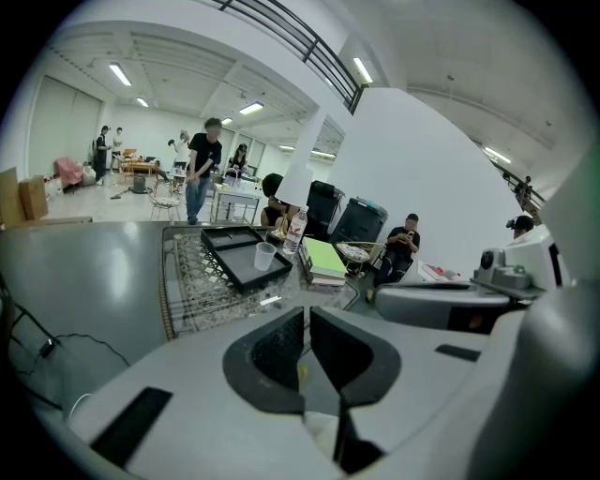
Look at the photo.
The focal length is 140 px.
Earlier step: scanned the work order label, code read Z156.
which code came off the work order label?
Z156
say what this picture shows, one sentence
A wrist-camera view over an open gripper of a cluttered table in a large white room with several people around.
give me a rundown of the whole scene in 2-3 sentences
A fisheye view looks past dark gripper jaws at a table holding a black tray, a clear plastic cup, a bottle and a stack of books with a green one on top. Behind it is a bright white room with ceiling lights and an upper railing. Several people are standing or sitting around, and there are cardboard boxes on the left.
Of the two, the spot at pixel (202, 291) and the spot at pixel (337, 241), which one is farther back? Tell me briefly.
It's the spot at pixel (337, 241).
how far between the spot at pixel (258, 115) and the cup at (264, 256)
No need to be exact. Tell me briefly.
Just about 5.1 m.
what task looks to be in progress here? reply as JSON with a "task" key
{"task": "unclear; the gripper is open and empty, facing a table with assorted items on it"}
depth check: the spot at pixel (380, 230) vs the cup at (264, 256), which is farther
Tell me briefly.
The spot at pixel (380, 230) is further.
